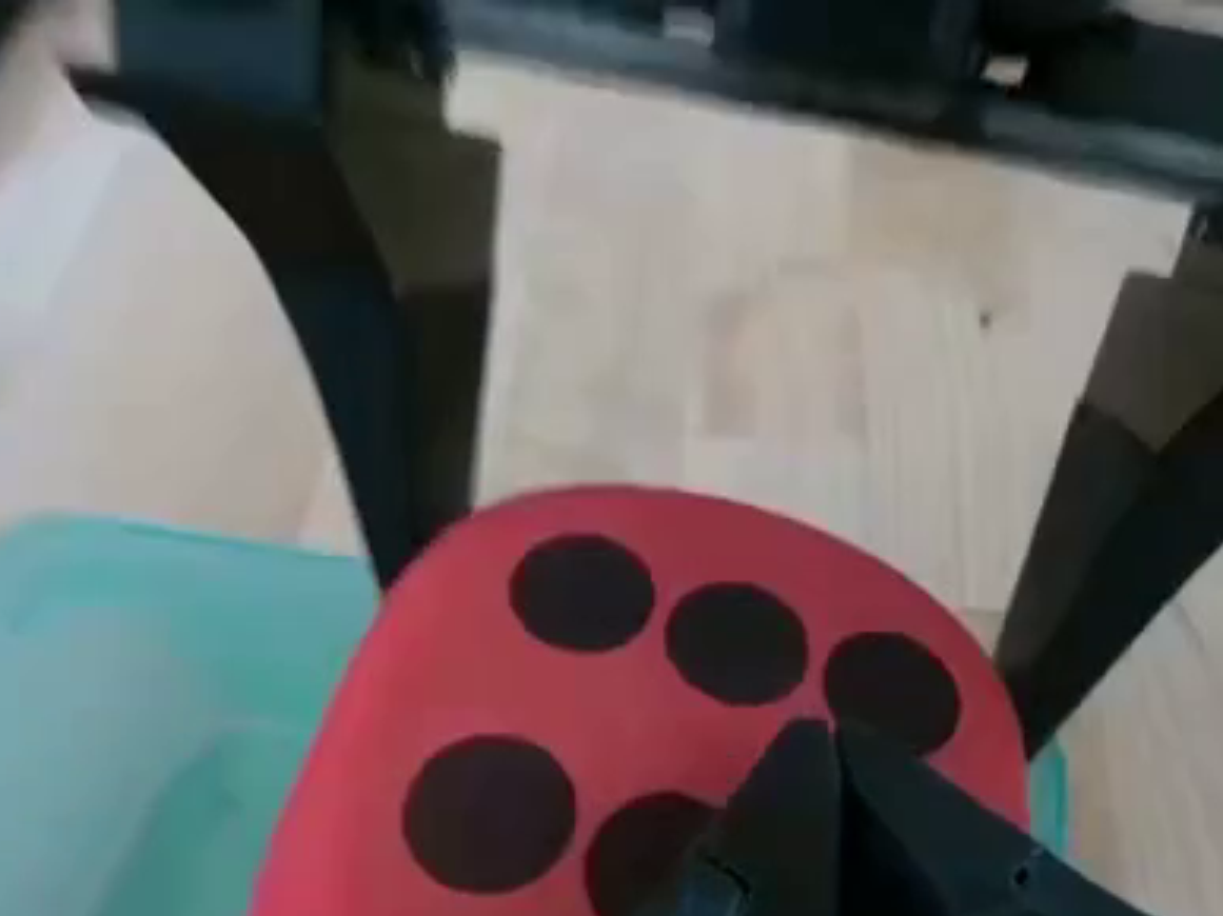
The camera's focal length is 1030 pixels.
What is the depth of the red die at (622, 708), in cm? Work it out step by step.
Real size ≈ 7.4 cm
Edges: (284, 819), (939, 606)
Apparent size = √((939 - 284)² + (819 - 606)²) = 689 px
Distance from the camera = focal length · real size / apparent size = 1030 · 7.4 / 689 = 11.1 cm
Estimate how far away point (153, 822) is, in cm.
20.2
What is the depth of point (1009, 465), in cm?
23.9
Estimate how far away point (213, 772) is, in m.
0.21
